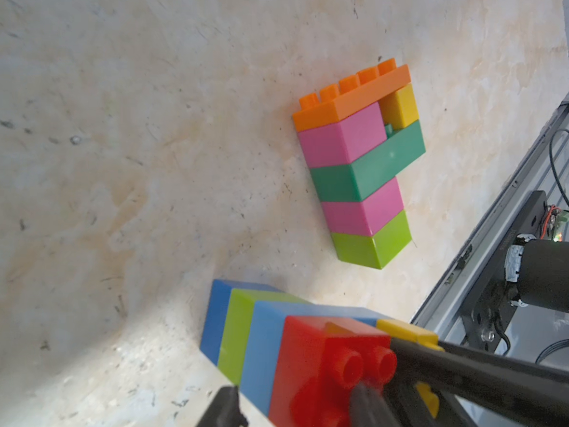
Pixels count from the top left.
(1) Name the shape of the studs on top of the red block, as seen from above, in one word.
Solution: Round
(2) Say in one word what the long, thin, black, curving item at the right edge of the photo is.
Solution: Cable
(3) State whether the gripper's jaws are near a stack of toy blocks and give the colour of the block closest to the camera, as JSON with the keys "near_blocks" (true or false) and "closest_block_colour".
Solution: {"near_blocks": true, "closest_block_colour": "red"}
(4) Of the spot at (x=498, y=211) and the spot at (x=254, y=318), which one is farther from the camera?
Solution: the spot at (x=498, y=211)
